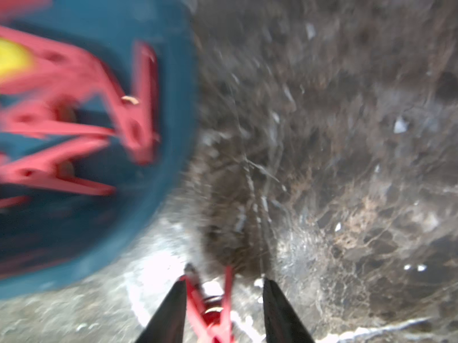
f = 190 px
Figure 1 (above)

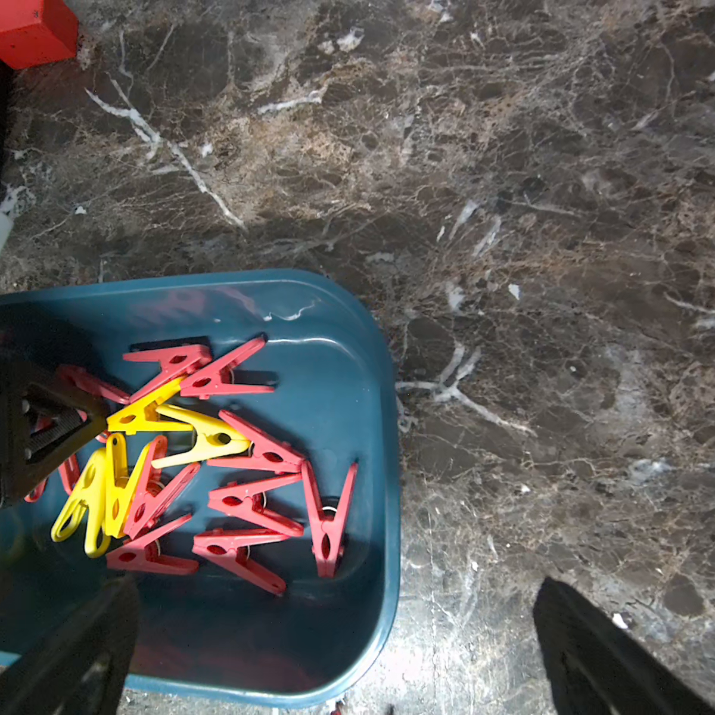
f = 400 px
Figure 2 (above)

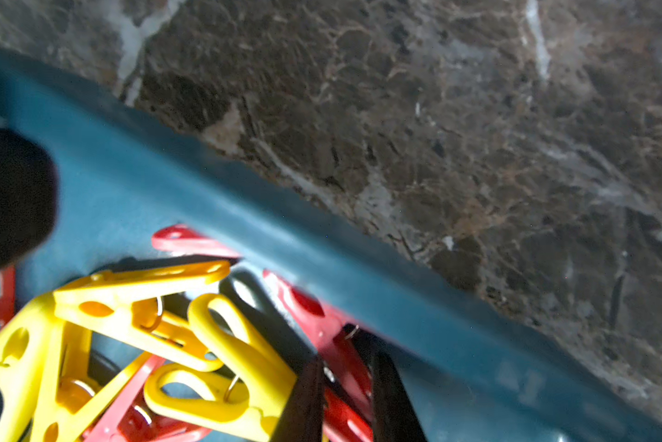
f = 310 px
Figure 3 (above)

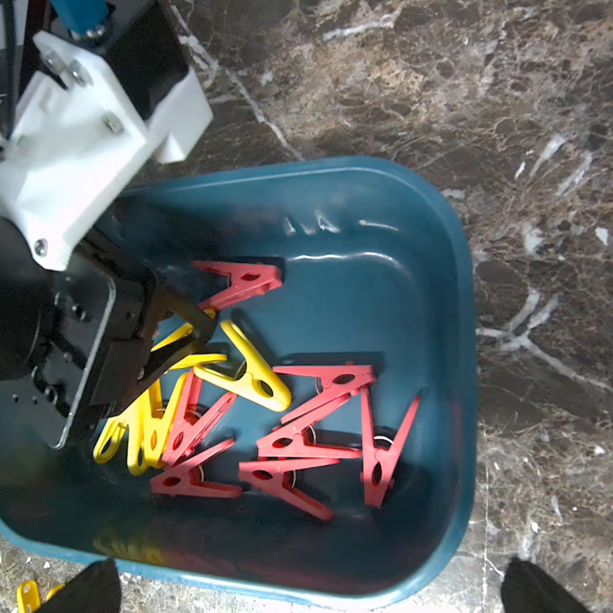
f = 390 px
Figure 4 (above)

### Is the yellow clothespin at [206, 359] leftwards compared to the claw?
Yes.

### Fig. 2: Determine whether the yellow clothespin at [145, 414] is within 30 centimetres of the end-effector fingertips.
Yes.

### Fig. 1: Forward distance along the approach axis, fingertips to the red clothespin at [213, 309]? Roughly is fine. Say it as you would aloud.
One centimetre.

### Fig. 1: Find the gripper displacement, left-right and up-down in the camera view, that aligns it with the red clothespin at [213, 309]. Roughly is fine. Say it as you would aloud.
Left by one centimetre; down by three centimetres.

